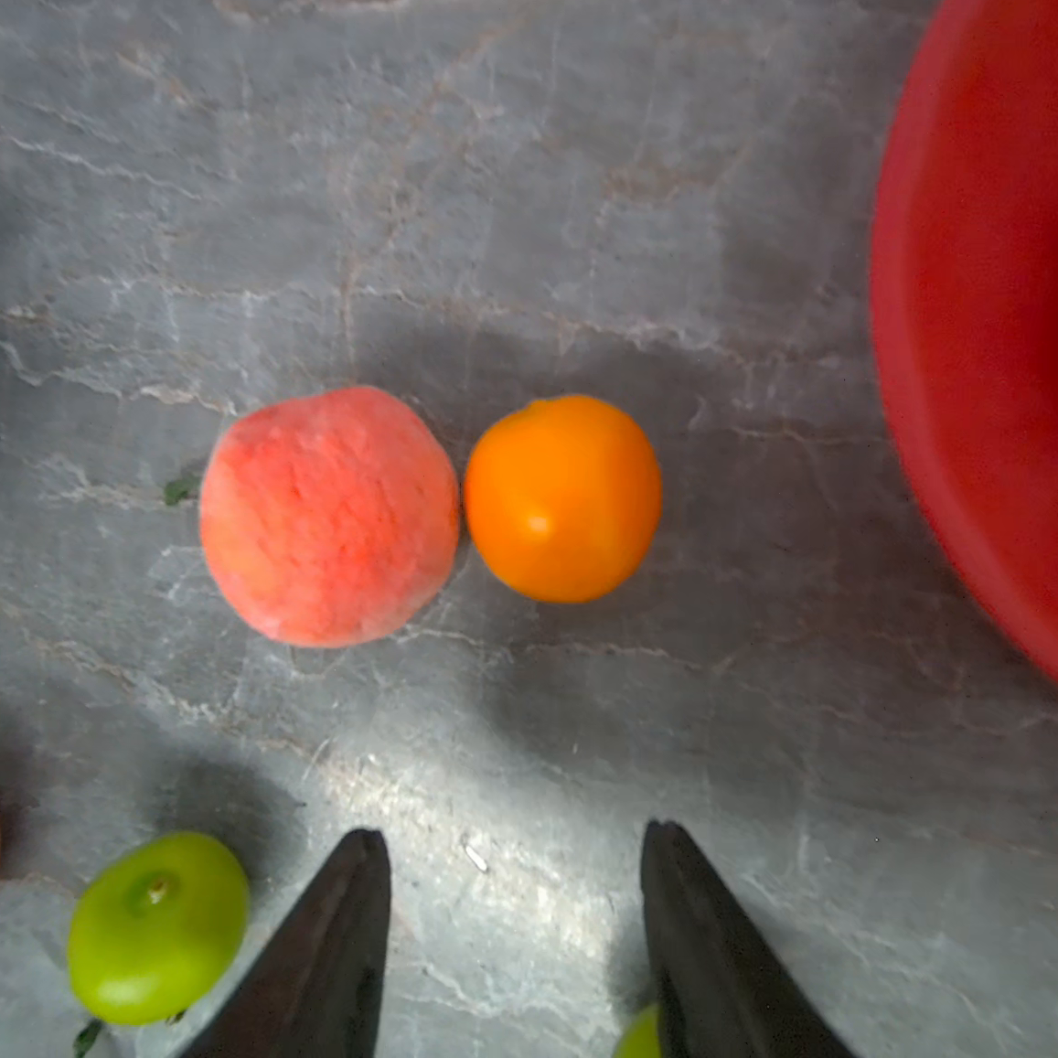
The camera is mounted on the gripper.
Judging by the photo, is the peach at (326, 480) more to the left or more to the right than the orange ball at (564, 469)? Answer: left
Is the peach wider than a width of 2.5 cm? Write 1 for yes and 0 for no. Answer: 1
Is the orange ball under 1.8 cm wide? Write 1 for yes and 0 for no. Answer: 0
